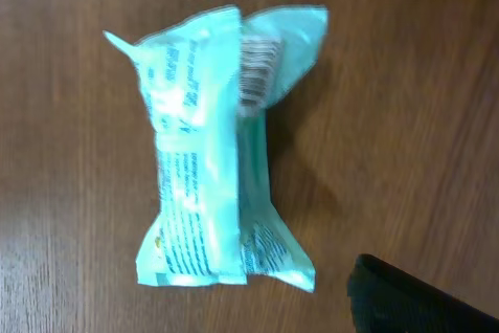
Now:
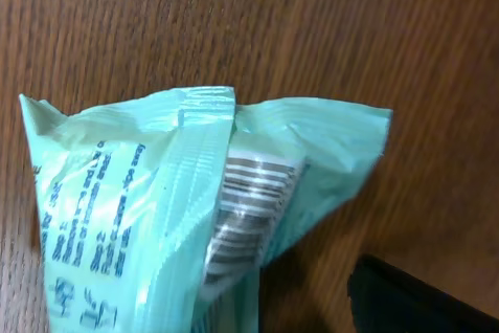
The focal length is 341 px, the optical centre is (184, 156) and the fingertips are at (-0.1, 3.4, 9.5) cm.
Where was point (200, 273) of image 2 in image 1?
[237, 98]
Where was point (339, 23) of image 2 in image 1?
out of view
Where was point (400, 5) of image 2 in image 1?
out of view
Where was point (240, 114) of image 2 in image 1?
[243, 24]
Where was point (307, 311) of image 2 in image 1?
[298, 164]
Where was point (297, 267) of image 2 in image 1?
[287, 133]
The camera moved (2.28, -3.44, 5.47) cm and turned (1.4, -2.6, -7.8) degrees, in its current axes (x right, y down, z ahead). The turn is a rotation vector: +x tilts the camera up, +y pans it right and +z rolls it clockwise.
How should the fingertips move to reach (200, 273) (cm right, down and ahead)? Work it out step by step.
Same point in image 1: (237, 98)
Lens distortion: small
Corrected for the turn = (237, 98) rotated by (-1.4, 2.6, 7.8) degrees = (260, 115)
Shift in y = 115 - 273 = -158 px
Pixels from centre = 115 - 156 = -41 px
Depth = (focal length * move down - pixels from centre * move ahead) / shift = (341 * (-3.44) - (-41) * 5.47) / (-158) = (-1173.04 - (-224.27)) / (-158) = -948.77 / (-158) = 6.0 cm
Right of the camera = (x - centre x) * depth / focal length = (200 - 184) * 6.0 / 341 = 0.3 cm
Down from the camera = (y - centre y) * depth / focal length = (273 - 156) * 6.0 / 341 = 2.1 cm
Offset = (right, down, depth) - fingertips = (0.3, 2.1, 6.0) - (-0.1, 3.4, 9.5) = (0.4, -1.3, -3.5) cm
Would the fingertips close on that exact spot? no
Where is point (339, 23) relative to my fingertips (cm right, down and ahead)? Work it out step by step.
Same point in image 1: out of view, so can't triangulate
Estimated depth ≈ 9.2 cm
Right of the camera = (x - centre x) * depth / focal length = (339 - 184) * 9.2 / 341 = 4.2 cm
Down from the camera = (y - centre y) * depth / focal length = (23 - 156) * 9.2 / 341 = -3.6 cm
Offset = (right, down, depth) - fingertips = (4.2, -3.6, 9.2) - (-0.1, 3.4, 9.5) = (4.3, -7.0, -0.3) cm
Would the fingertips close on that exact spot? no
